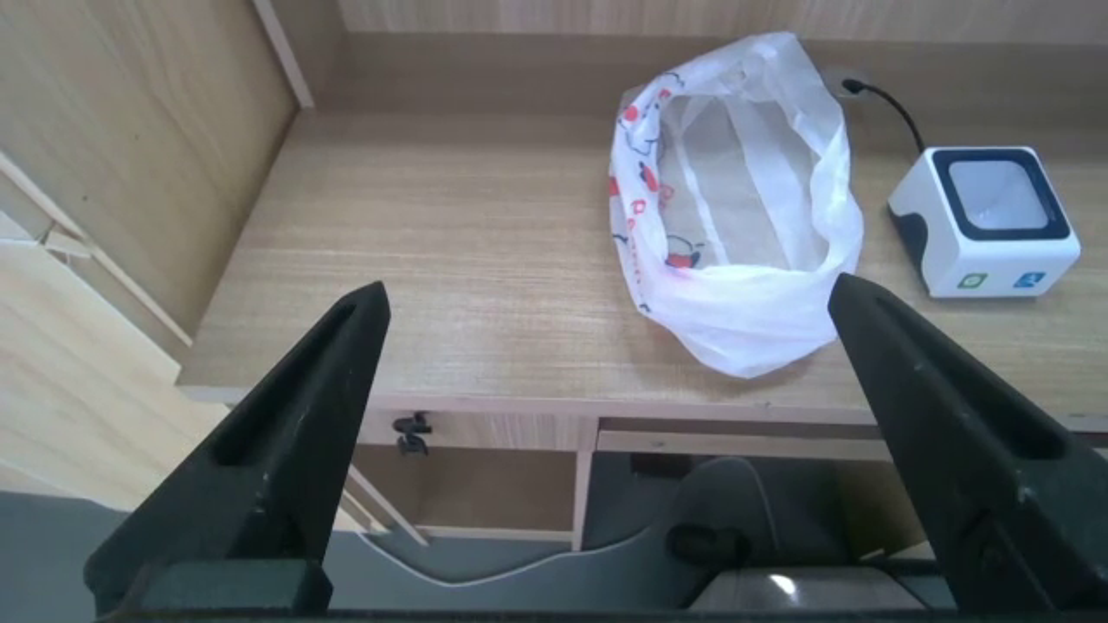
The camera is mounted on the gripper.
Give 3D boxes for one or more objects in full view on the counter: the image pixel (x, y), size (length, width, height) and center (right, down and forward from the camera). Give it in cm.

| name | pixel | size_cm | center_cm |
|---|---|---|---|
| white plastic bag | [736, 218] | [34.8, 19.7, 9.4] | [14.8, -11.2, 48.0] |

